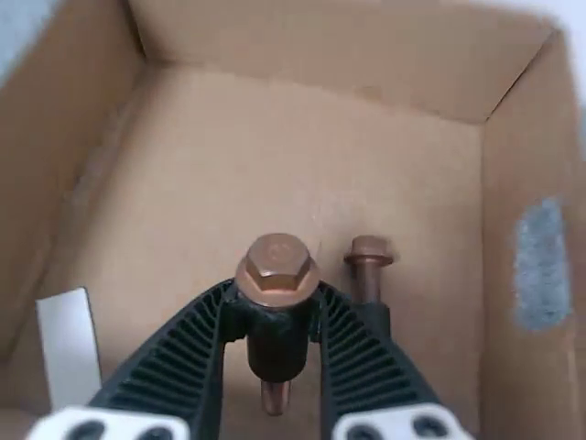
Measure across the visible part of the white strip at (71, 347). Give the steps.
Physical size ~ 2.0 cm
Edges: (42, 352), (96, 344)
Size in the image = sqrt((96 - 42)**2 + (352 - 344)**2) = 55 px
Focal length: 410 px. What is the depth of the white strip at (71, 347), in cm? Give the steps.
Depth = focal length * physical size / size in the image = 410 * 2.0 / 55 = 14.9 cm
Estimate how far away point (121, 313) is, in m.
0.17
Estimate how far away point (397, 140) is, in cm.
22.2
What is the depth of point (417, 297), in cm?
18.7
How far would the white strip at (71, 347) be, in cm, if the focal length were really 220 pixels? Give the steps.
Depth = focal length * physical size / size in the image = 220 * 2.0 / 55 = 8.0 cm
